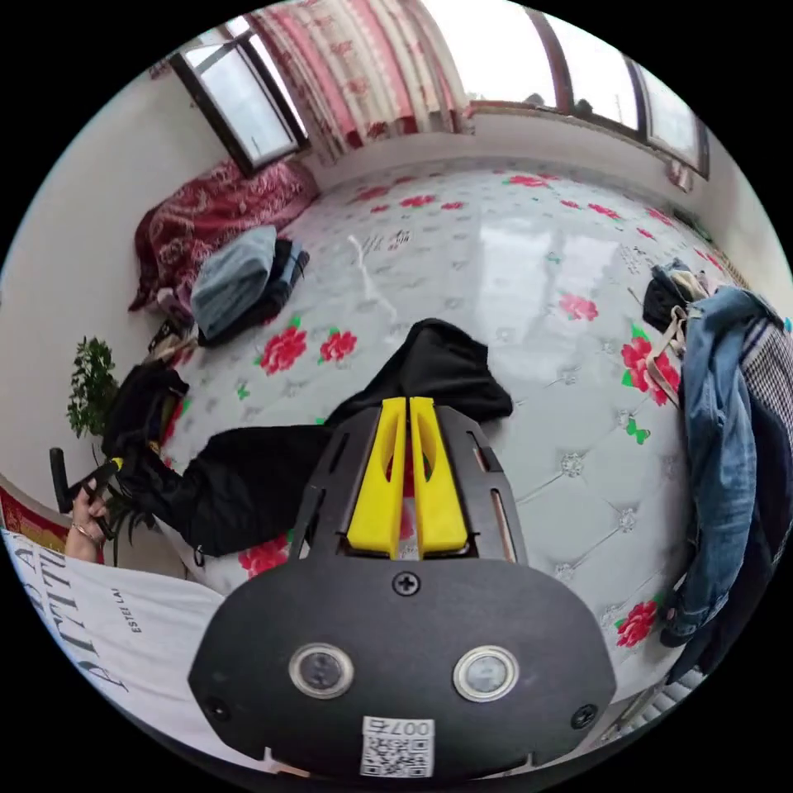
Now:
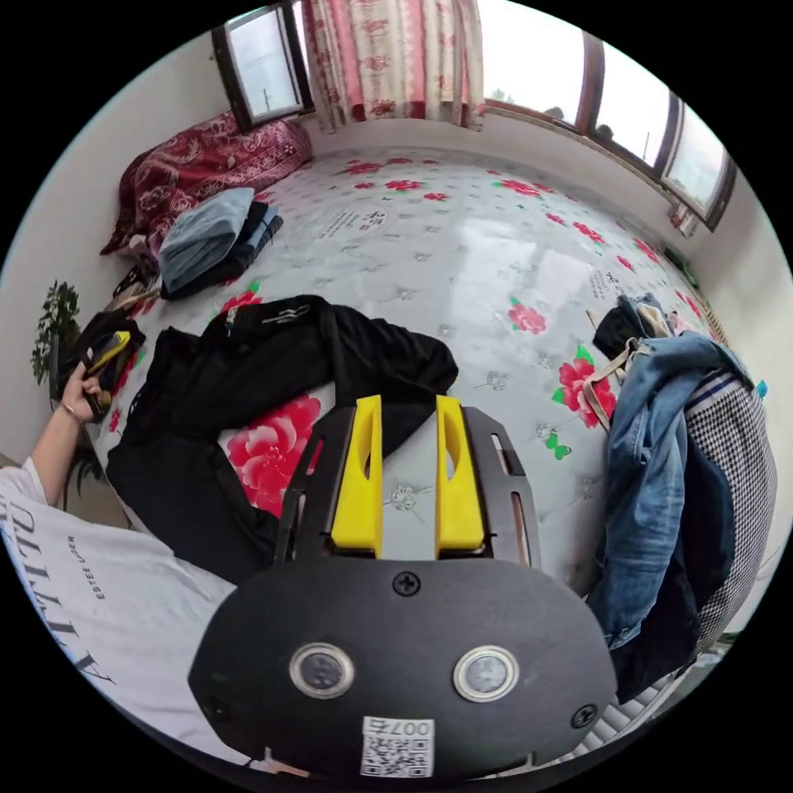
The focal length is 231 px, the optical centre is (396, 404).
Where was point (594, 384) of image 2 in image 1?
[656, 360]
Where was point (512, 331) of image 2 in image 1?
[568, 322]
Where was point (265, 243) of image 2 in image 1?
[297, 278]
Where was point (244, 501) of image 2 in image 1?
hidden
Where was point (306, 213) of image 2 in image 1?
[331, 244]
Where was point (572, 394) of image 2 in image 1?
[639, 374]
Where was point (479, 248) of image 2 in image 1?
[510, 246]
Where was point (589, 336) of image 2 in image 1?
[638, 313]
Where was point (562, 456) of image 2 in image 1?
[643, 440]
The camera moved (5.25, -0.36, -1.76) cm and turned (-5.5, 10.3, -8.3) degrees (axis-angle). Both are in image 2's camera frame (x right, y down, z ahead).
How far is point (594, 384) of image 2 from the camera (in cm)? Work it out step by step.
Same point in image 1: (656, 360)
Lens distortion: too large to triangulate
Estimated depth ≈ 36.4 cm
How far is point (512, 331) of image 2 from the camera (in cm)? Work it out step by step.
Same point in image 1: (568, 322)
Lens distortion: too large to triangulate
Estimated depth ≈ 41.1 cm
